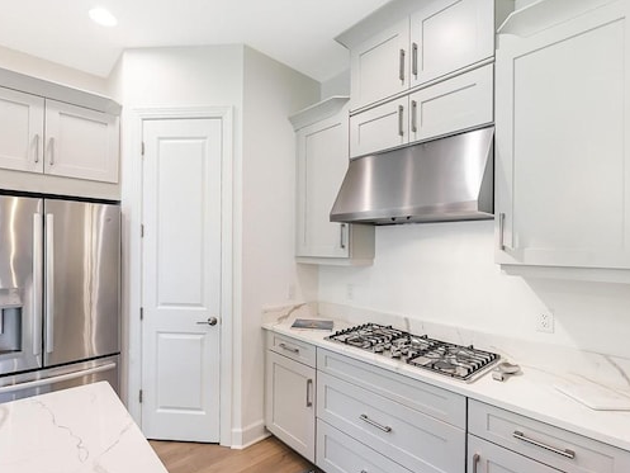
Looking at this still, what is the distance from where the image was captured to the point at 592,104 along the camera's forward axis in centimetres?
137

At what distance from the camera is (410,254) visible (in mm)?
2322

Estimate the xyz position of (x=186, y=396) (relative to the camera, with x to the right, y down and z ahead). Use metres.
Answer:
(-0.94, 1.17, 2.32)

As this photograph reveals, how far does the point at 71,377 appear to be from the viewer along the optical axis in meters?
1.99

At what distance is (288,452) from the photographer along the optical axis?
7.53 feet

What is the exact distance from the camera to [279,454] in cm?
226

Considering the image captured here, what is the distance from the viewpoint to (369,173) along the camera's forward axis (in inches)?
83.2

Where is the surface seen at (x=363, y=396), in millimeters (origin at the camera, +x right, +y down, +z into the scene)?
(256, 875, 1806)

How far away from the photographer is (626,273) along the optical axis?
1314 millimetres

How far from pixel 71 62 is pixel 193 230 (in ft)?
5.50

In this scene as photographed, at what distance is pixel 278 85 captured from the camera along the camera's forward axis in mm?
2643

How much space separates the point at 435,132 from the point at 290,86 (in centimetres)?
139

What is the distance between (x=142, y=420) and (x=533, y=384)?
96.1 inches

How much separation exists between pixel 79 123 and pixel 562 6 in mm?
2805

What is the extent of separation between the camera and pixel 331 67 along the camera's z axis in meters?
2.73

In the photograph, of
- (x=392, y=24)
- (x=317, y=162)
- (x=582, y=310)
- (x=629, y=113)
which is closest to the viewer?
(x=629, y=113)

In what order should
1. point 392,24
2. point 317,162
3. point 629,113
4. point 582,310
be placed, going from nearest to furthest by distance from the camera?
point 629,113 < point 582,310 < point 392,24 < point 317,162

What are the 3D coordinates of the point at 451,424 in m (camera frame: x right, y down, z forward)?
(0.59, 0.82, 1.46)

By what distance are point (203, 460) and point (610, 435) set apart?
217cm

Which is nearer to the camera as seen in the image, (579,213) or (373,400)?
(579,213)

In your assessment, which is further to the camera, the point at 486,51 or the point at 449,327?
the point at 449,327

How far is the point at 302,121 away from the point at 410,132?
0.99 m

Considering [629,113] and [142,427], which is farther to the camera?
[142,427]
